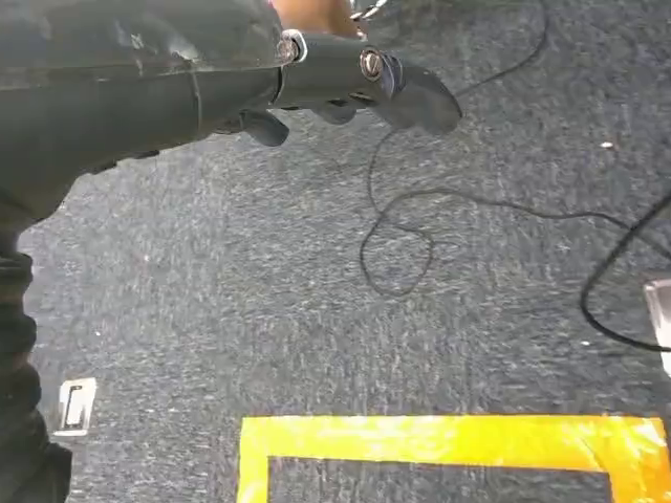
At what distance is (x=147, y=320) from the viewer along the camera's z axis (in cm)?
96.5

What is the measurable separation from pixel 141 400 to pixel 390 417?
54.7cm

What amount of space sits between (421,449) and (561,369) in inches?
8.18

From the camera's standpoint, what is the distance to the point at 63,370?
3.519 feet

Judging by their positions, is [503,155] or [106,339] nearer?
[503,155]

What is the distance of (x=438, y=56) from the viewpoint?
30.51 inches

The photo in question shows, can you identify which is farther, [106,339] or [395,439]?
[106,339]

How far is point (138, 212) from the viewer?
1.097 m

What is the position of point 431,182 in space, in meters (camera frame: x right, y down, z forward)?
(0.152, -0.108, 0.705)

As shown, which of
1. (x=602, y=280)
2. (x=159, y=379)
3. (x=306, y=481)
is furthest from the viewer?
(x=159, y=379)

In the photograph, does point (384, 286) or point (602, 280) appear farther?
point (384, 286)

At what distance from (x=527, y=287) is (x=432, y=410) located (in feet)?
0.681

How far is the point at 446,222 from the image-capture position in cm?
67.2

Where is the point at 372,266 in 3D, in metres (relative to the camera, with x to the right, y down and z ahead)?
(0.060, 0.024, 0.715)

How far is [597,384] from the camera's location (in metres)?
0.510

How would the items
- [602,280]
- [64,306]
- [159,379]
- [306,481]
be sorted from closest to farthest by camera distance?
[602,280] < [306,481] < [159,379] < [64,306]

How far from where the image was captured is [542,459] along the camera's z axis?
1.694 ft

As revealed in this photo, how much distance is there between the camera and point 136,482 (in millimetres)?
850

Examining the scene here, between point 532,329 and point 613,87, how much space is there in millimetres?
354

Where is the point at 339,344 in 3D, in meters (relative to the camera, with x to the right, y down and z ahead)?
(0.006, 0.146, 0.706)

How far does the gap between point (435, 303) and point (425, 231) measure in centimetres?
11.4

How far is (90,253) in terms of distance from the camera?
1.158 meters

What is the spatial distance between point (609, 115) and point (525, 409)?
0.406 metres
